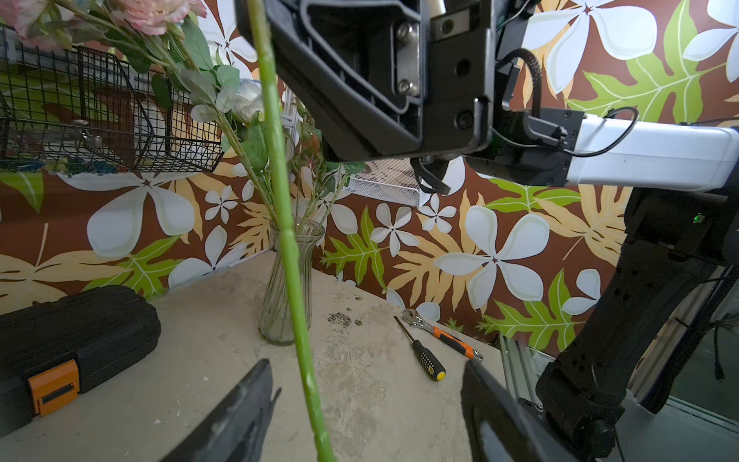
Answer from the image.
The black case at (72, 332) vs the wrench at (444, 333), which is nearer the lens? The black case.
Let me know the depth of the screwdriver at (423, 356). About 52.3 cm.
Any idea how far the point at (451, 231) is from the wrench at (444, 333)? About 23.9 cm.
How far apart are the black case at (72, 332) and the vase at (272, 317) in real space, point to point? About 25.7 cm.
